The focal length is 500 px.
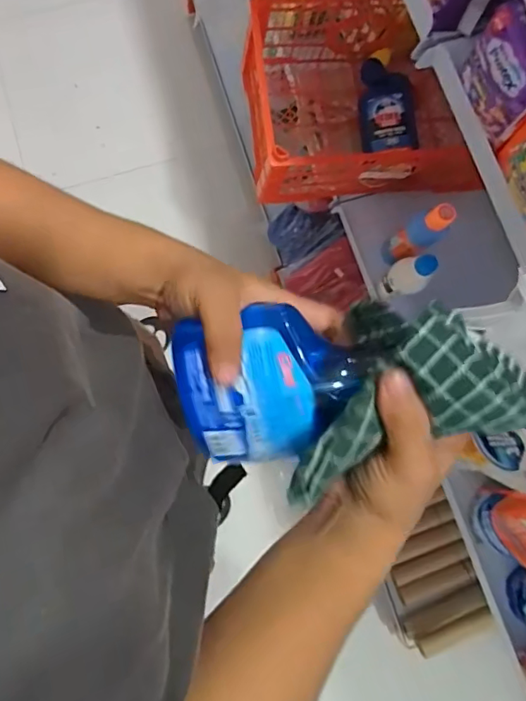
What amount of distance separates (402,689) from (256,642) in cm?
179.4

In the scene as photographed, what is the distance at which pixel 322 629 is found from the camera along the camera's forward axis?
1.039 feet

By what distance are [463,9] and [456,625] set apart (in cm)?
115.5

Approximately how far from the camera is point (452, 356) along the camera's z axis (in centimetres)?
25.5

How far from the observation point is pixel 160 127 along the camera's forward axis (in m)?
1.47

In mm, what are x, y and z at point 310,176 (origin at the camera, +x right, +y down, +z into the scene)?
(70, -271, 753)

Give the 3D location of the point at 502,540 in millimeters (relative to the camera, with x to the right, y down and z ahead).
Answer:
(332, 259, 780)

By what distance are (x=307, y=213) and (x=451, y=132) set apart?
385 millimetres

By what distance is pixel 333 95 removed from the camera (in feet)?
2.77

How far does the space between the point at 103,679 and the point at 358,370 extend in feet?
0.62

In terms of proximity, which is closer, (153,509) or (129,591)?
(129,591)

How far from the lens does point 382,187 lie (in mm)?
831

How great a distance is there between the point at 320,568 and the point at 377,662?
73.34 inches

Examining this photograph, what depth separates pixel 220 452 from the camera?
0.33m

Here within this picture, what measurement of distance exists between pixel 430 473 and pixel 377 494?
0.04 meters

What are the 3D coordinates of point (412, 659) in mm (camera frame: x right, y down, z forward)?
(481, 1002, 1863)

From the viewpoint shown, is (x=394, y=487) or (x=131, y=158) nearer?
(x=394, y=487)

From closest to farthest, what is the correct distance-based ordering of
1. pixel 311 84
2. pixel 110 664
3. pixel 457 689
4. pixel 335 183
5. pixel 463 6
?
pixel 110 664 → pixel 463 6 → pixel 335 183 → pixel 311 84 → pixel 457 689

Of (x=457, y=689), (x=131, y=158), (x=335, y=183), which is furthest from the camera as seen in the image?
(x=457, y=689)

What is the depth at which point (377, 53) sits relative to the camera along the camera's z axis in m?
0.85

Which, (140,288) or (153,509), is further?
(140,288)

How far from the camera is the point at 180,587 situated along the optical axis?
300 mm

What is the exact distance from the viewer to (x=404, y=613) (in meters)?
1.17
